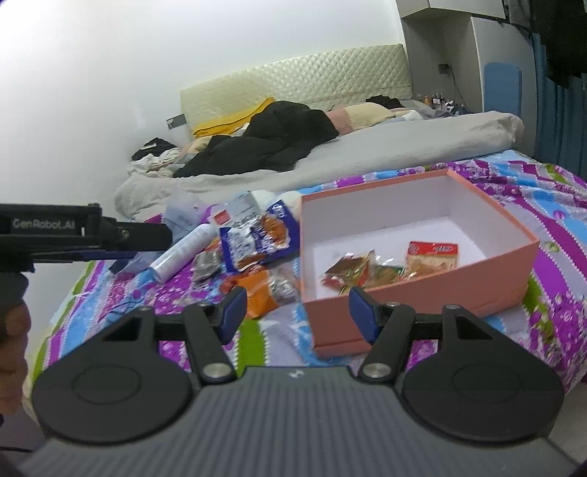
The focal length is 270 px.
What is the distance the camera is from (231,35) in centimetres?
168.6

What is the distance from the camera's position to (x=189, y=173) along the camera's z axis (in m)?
0.98

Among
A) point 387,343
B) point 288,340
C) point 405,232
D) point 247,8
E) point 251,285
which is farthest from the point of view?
point 247,8

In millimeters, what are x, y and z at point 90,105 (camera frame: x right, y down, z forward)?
(-1402, -820, 1301)

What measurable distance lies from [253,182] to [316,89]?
4.458ft

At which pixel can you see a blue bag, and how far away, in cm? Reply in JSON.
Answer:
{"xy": [257, 239], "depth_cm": 55.6}

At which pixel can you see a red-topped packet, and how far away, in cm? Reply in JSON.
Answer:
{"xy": [433, 257], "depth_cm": 46.4}

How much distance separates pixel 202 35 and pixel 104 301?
80.87 inches

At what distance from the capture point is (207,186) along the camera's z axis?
2.927ft

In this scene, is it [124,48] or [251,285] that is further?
[124,48]

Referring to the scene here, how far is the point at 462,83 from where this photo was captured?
1.65 metres

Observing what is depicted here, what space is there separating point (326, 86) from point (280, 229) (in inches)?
66.11

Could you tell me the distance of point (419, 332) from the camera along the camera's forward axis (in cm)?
8.3

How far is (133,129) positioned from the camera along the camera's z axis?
1863 millimetres

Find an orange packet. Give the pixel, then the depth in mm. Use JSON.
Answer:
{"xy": [257, 294], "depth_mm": 464}

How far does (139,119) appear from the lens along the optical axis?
1.94 meters

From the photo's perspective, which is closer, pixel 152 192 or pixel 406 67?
pixel 152 192

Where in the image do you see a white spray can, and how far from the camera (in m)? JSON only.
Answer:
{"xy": [183, 251], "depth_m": 0.631}

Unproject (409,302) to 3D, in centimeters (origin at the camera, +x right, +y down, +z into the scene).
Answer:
(13.1, 8.8, 29.2)

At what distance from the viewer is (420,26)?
158.9cm

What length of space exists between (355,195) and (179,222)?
44.1 centimetres

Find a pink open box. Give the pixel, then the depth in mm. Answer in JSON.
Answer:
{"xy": [422, 297], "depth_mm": 290}
